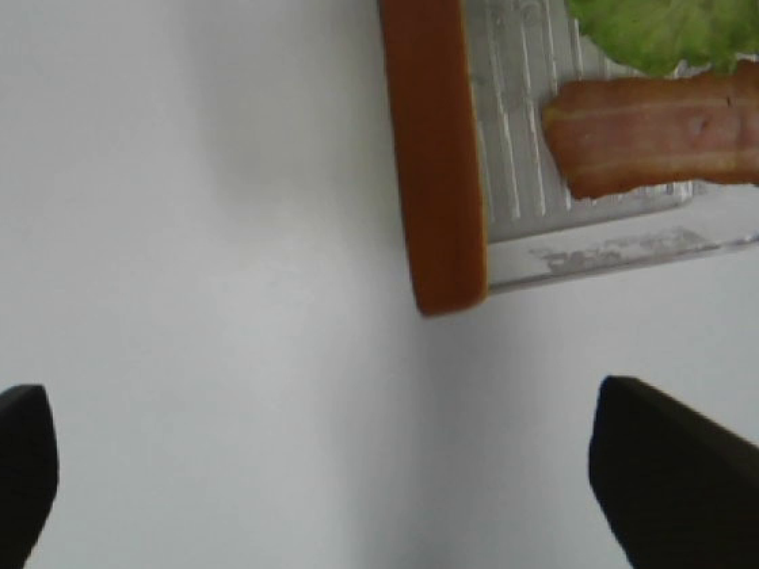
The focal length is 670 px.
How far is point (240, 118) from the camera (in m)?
0.295
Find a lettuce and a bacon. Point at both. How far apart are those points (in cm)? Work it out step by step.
Lettuce: pixel (655, 11), depth: about 26.5 cm
Bacon: pixel (621, 133), depth: about 28.6 cm
Gap in the image plane: about 4.4 cm
Depth gap = 28.6 - 26.5 = 2.1 cm
Total distance = sqrt(gap in the image plane^2 + depth gap^2) = sqrt(4.4^2 + 2.1^2) = 4.9 cm
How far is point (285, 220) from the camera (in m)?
0.303
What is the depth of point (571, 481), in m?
0.324
